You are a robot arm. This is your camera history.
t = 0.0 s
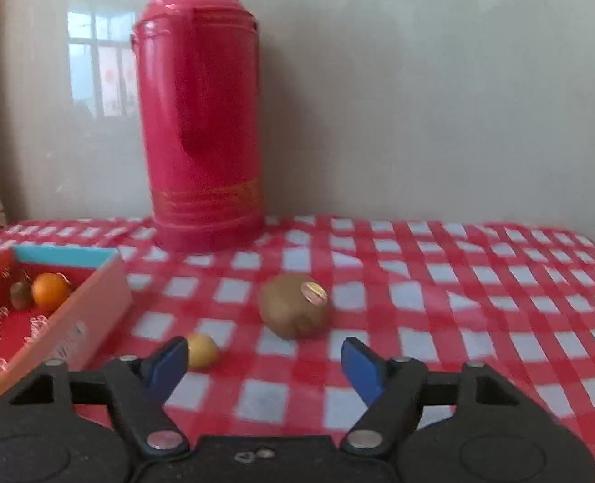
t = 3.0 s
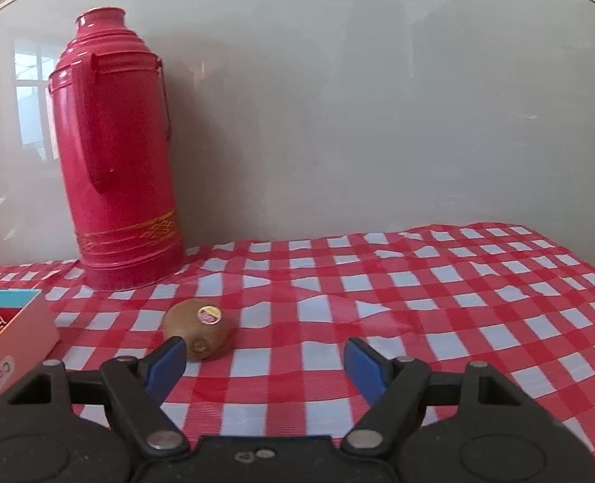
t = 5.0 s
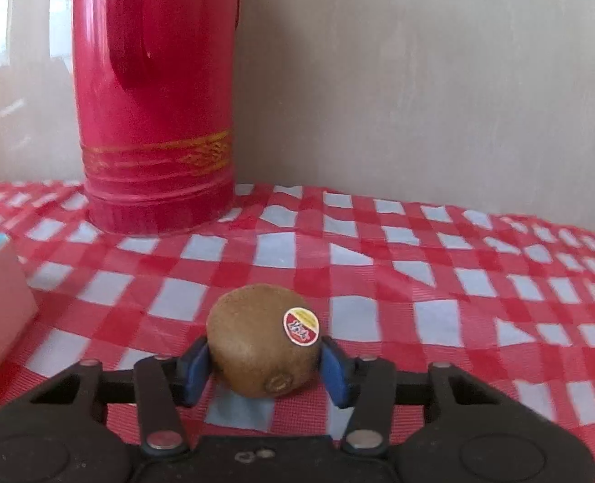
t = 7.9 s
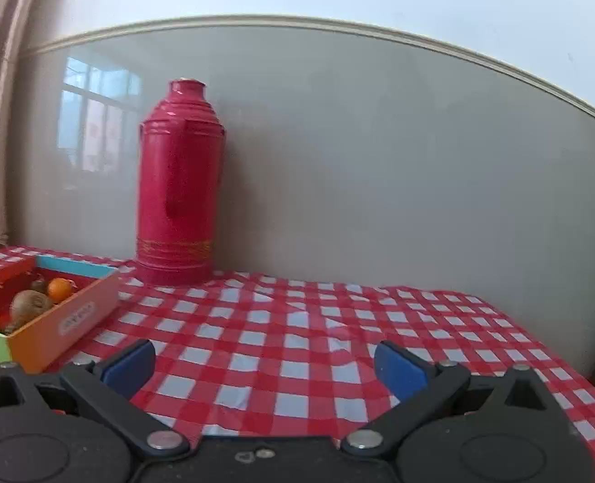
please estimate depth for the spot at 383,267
The camera is 68.3cm from the spot at 383,267.
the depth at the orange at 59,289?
Looks like 38.1cm.
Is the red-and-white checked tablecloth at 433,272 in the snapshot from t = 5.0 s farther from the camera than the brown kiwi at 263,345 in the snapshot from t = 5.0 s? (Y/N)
Y
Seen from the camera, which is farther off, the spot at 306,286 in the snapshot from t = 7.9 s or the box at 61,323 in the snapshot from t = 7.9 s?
I think the spot at 306,286 in the snapshot from t = 7.9 s.
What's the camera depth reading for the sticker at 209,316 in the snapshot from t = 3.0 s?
Roughly 24.9cm.
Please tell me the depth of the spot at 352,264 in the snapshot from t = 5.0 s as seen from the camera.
Depth: 23.5cm.
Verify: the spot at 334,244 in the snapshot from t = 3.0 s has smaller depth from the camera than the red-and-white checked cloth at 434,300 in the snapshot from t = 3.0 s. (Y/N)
N
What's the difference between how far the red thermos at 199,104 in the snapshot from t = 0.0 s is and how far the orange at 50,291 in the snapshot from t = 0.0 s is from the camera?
Roughly 5.1cm farther from the camera.
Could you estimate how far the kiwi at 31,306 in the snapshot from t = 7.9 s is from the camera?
24.9cm from the camera.
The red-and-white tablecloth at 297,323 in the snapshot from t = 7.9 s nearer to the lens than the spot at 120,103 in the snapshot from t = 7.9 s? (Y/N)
Y
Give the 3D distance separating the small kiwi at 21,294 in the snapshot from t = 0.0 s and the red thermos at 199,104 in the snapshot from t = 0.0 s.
Approximately 27.1cm.
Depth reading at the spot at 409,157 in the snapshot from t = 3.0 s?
Around 48.9cm.
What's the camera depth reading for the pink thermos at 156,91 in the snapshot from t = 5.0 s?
Roughly 20.9cm.
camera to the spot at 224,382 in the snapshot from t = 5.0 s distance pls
About 13.8cm.
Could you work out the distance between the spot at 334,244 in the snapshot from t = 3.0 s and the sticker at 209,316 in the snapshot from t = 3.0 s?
The distance is about 25.4cm.
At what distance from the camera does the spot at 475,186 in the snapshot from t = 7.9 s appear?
Depth: 65.4cm.
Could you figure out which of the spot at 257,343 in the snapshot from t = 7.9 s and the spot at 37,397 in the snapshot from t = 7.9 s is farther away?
The spot at 257,343 in the snapshot from t = 7.9 s is farther.
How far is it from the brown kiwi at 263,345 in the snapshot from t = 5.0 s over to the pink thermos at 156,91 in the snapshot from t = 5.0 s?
The distance is about 18.9cm.
